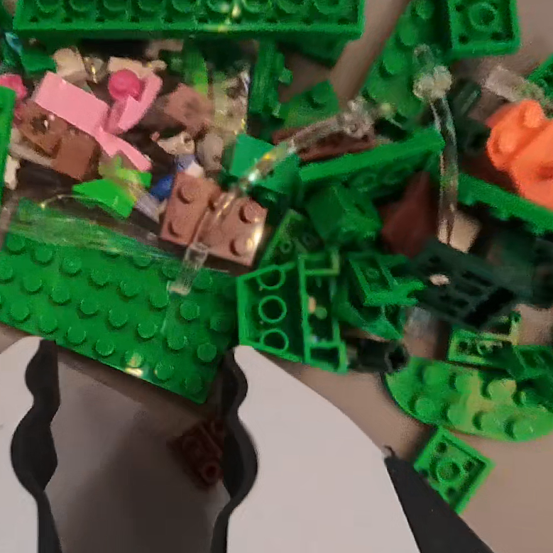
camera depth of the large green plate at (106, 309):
6 inches
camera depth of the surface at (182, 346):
6 inches
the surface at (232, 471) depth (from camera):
4 inches
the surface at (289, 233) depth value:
6 inches
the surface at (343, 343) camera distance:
6 inches
